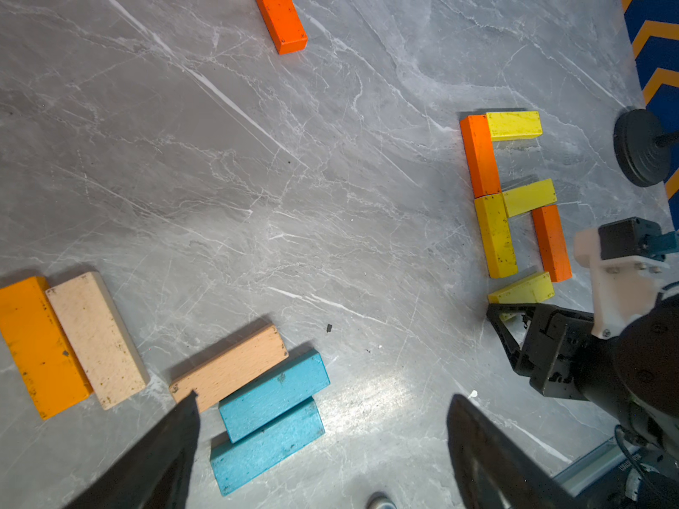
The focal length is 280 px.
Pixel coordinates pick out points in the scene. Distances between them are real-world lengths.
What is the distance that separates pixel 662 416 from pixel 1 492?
0.395 meters

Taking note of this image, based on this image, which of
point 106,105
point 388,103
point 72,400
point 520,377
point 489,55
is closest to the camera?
point 72,400

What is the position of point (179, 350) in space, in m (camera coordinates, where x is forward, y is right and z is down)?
(0.225, -0.130, 0.073)

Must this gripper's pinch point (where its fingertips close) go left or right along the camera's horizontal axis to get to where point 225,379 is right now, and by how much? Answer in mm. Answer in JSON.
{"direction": "left", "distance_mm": 86}

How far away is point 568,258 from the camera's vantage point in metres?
0.400

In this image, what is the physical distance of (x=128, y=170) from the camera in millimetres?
222

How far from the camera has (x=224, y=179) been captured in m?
0.248

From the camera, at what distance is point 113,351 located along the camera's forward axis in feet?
0.648

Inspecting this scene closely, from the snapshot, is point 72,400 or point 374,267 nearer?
point 72,400

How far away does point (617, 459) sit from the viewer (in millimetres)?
396

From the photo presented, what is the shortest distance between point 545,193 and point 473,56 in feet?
0.616

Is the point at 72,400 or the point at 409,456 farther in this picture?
the point at 409,456

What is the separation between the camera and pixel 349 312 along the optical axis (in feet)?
0.919

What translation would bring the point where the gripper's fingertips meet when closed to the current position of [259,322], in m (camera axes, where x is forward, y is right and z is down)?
(0.153, -0.067, 0.007)

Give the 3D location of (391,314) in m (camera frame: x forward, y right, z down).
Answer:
(0.296, 0.052, 0.058)

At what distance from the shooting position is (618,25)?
0.492 meters

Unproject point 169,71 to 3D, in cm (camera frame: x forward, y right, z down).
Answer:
(23.8, -14.8, -15.0)

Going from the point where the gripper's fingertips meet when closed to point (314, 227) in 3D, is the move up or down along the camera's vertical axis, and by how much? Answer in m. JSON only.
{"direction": "up", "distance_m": 0.074}

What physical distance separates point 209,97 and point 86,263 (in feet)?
0.536

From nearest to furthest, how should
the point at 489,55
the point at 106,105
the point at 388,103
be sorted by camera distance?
the point at 106,105
the point at 388,103
the point at 489,55

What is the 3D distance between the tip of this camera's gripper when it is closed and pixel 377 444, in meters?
0.225

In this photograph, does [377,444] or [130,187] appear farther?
[377,444]

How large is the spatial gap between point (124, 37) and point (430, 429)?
44.4cm

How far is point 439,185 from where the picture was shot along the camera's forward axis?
332 millimetres

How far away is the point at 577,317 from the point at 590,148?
0.317 meters

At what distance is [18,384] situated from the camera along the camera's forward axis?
0.617ft

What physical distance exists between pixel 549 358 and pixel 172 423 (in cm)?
27.8
